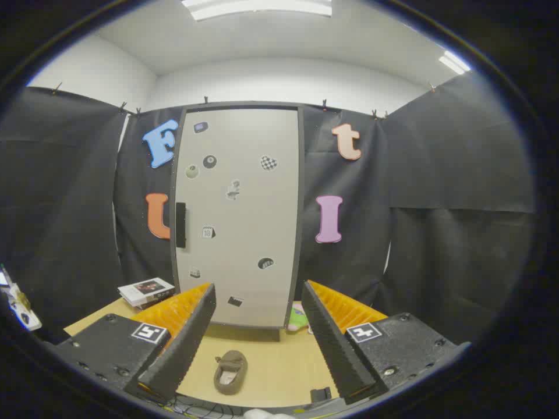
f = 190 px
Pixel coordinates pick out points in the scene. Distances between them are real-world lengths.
Query: Kindly provide the distance between point [197, 79] and point [344, 269]. Round it.
Result: 220 centimeters
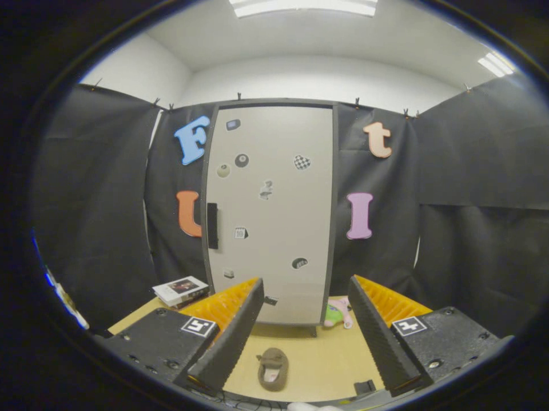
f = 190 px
Query: Kindly provide the distance between point [285, 122] and point [254, 236]. Round it.
Result: 38 centimeters
